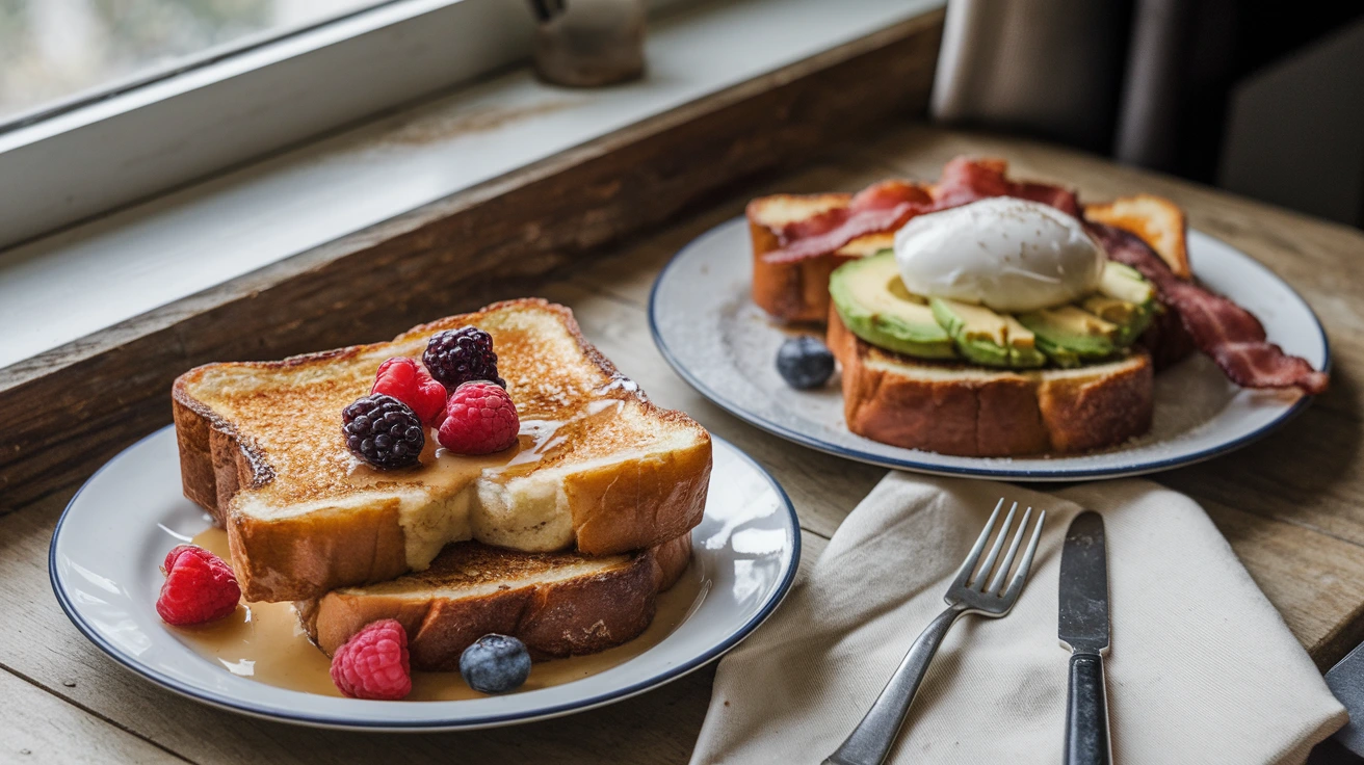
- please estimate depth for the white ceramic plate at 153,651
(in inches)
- Its depth is about 21.8 inches.
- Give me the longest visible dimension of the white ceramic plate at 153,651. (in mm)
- Somewhere around 216 millimetres.
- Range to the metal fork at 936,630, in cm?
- Its depth is about 58.9 centimetres.
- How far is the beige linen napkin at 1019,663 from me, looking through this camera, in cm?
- Depth: 58.0 centimetres.
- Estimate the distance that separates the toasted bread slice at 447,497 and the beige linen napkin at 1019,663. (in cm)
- It's about 17.7 centimetres.
